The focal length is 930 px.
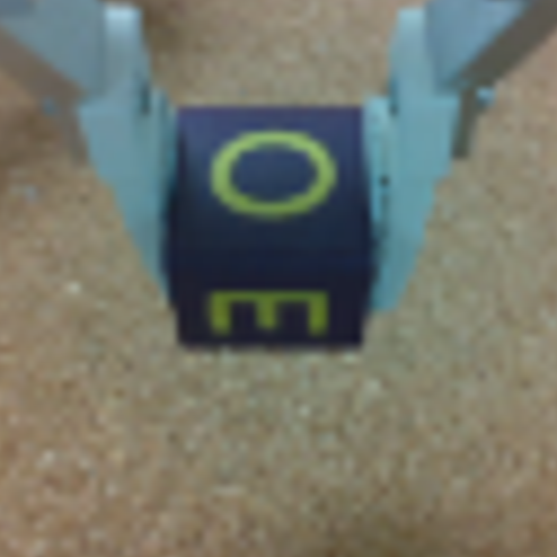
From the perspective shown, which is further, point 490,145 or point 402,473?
point 490,145

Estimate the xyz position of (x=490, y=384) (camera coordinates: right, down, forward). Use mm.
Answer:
(69, 34, 301)

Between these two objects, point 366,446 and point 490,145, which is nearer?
point 366,446

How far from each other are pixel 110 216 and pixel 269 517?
136mm

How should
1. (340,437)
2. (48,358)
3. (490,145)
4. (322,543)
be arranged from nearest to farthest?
(322,543) < (340,437) < (48,358) < (490,145)

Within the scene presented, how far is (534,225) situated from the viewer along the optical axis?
0.341 m

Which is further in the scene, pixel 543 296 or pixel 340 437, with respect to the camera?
pixel 543 296

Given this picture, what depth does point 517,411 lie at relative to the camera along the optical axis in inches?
11.58

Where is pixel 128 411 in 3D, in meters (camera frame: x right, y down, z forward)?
(-0.048, 0.043, 0.301)

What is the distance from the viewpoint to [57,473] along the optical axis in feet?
0.948

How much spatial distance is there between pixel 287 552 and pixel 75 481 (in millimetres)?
69

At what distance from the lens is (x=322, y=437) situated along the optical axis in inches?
11.49

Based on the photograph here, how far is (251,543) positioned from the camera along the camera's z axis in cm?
27.2

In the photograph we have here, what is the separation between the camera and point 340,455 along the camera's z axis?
0.944 feet

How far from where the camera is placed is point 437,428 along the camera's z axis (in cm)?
29.2

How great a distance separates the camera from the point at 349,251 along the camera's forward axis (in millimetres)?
167

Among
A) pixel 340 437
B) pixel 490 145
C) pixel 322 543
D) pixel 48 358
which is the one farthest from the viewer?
pixel 490 145

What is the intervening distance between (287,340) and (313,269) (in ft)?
0.086

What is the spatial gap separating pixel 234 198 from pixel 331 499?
138 mm

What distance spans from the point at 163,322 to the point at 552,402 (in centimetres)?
13.2

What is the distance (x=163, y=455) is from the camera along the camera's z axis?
0.291 metres

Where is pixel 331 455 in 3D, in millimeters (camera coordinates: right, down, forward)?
(16, 55, 288)

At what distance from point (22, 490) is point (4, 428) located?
2.3cm
